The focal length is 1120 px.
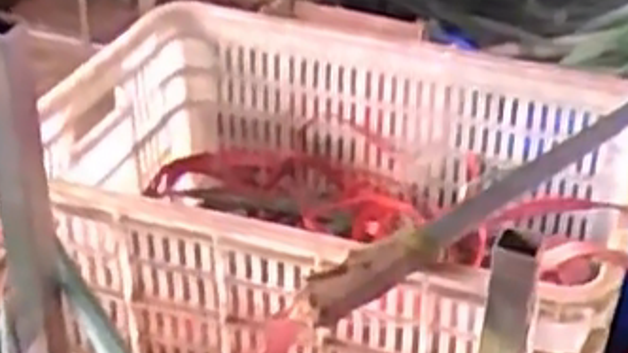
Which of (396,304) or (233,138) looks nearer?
(396,304)

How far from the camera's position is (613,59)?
1511mm

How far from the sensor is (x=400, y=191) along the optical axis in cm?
115.4

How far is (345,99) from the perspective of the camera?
3.825 feet

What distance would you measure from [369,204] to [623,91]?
0.29 meters

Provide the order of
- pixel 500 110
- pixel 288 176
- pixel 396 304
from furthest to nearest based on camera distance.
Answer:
1. pixel 288 176
2. pixel 500 110
3. pixel 396 304

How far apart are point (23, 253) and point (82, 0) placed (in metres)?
1.01

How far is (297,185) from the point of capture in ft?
3.93

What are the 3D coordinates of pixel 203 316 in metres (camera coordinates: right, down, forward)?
(-0.091, 0.115, 0.929)

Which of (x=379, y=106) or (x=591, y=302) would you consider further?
(x=379, y=106)

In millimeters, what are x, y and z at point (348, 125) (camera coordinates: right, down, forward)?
(37, -53, 1177)

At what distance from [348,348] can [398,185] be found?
1.025 feet

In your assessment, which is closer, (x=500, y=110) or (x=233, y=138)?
(x=500, y=110)

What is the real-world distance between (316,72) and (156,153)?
187mm

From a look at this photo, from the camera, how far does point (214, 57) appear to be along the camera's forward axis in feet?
3.95

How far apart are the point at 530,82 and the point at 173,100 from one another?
38.8cm

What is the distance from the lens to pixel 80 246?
3.117 ft

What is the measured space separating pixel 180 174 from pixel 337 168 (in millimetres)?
175

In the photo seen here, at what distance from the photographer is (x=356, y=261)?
75.0 centimetres

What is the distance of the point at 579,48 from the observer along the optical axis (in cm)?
150.2

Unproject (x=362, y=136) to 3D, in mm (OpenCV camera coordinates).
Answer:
(50, -41, 1162)

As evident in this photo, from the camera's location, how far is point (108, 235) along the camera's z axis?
92.7 cm

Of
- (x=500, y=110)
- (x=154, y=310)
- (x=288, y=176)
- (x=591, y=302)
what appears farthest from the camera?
(x=288, y=176)
